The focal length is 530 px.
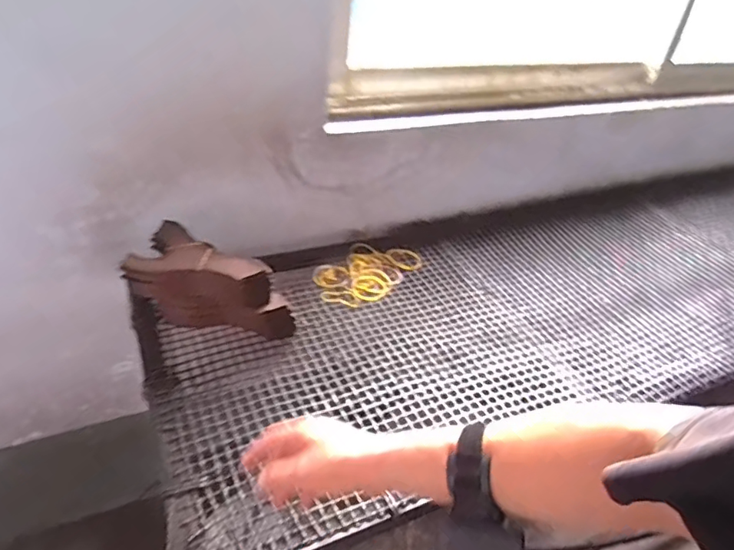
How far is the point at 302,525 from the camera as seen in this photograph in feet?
2.131

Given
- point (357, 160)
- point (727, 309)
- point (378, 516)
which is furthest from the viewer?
point (727, 309)

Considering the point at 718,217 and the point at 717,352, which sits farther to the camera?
the point at 718,217

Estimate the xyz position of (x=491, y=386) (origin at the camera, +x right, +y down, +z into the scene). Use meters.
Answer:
(0.205, 0.184, 0.872)

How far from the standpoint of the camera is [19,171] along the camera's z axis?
105.0 centimetres

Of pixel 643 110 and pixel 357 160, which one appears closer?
pixel 357 160

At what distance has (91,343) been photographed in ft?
3.745

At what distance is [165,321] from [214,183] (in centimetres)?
28.3

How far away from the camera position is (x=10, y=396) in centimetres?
106.3

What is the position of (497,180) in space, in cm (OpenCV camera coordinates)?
(31.7, -22.8, 128.4)

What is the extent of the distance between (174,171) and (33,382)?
532 mm

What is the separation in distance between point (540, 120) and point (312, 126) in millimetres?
547

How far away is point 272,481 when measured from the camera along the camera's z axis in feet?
1.609

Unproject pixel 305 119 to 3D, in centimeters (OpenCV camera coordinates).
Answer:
(-11.0, -27.8, 94.8)

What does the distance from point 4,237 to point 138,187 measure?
312 millimetres

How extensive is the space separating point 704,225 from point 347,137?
1.011 meters

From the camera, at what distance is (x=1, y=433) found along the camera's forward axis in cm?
107.6

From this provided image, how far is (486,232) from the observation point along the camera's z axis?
1.256 metres

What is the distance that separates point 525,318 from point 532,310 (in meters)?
0.032

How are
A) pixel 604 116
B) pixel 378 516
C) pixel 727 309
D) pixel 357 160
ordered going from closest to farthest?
pixel 378 516, pixel 357 160, pixel 727 309, pixel 604 116

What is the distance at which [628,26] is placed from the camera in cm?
152.3

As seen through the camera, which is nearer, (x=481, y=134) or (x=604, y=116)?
(x=481, y=134)

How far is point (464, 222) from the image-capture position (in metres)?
1.279
